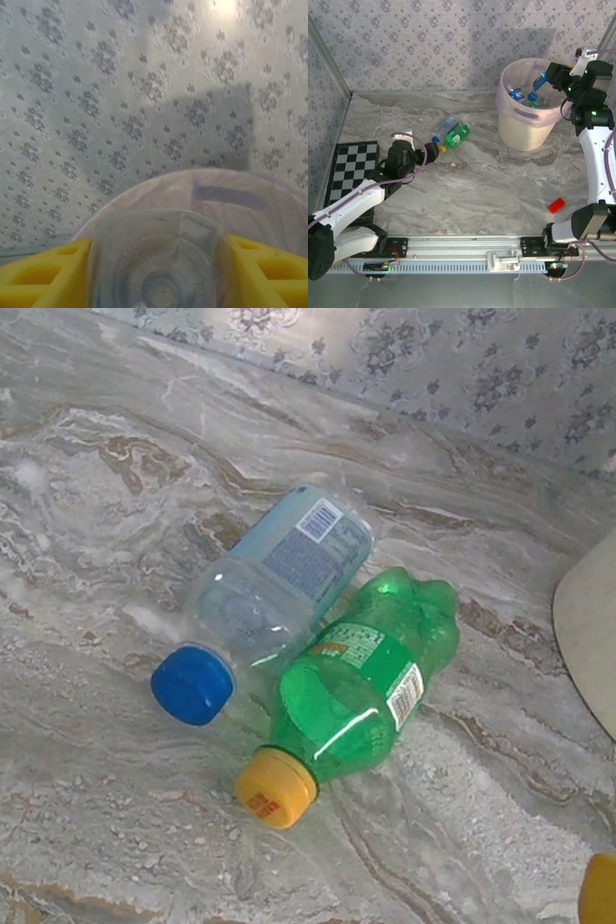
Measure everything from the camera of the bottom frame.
Compute the distance along the gripper's forward axis from the finger tips to the green bottle located at (x=363, y=683). [cm] 15.6 centimetres
Sideways distance, fingertips to the green bottle located at (x=363, y=683)? [cm] 3.5 centimetres to the right
